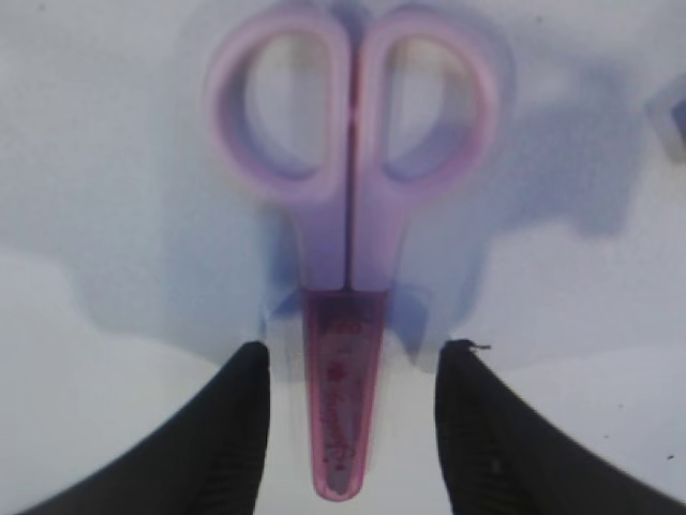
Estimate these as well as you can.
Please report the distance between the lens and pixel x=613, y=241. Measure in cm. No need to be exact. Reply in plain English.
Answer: Close to 12 cm.
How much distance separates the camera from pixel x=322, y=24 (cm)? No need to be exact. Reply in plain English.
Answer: Roughly 9 cm from the viewpoint.
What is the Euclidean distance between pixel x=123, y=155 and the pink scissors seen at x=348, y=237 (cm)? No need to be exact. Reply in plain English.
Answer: It's about 5 cm.
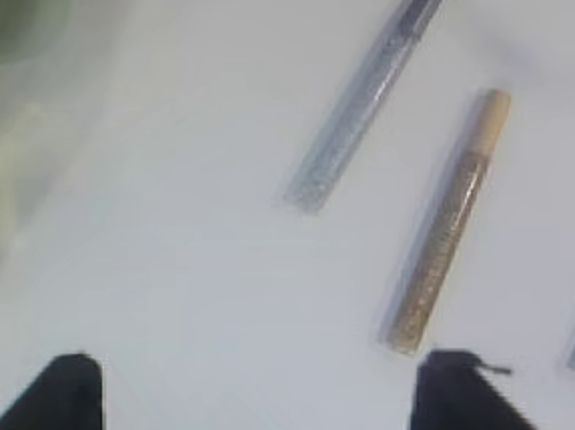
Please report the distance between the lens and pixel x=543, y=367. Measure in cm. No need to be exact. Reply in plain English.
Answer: Close to 46 cm.
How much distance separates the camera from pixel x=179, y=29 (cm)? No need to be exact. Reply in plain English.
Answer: Roughly 46 cm from the viewpoint.
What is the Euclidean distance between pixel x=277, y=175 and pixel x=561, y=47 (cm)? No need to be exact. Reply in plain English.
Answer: It's about 15 cm.
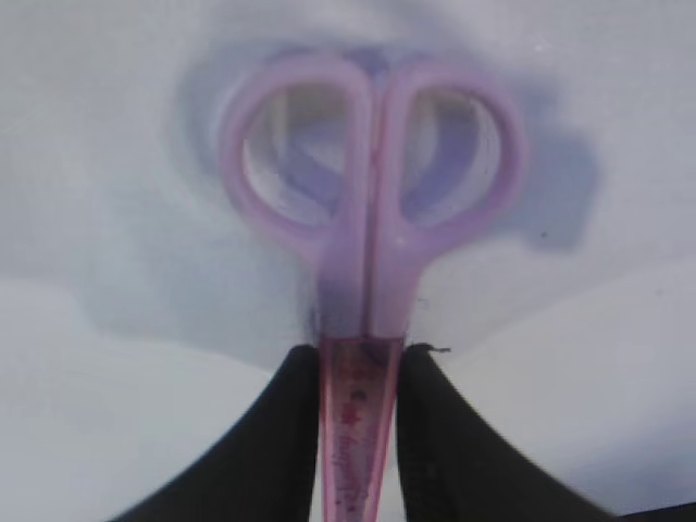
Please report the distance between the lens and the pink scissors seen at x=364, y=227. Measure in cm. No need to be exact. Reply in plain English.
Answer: Close to 10 cm.
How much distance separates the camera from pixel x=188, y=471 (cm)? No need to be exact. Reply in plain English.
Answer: Roughly 7 cm from the viewpoint.
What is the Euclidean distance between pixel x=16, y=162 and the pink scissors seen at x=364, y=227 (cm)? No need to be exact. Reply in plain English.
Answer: It's about 7 cm.
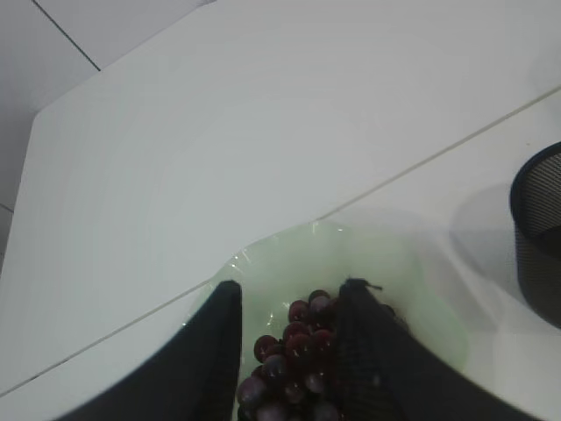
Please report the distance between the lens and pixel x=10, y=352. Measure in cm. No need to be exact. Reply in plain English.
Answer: Close to 51 cm.
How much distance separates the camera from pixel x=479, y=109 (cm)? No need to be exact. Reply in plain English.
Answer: Roughly 41 cm from the viewpoint.
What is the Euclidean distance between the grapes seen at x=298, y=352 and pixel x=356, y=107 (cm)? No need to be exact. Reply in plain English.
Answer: It's about 31 cm.
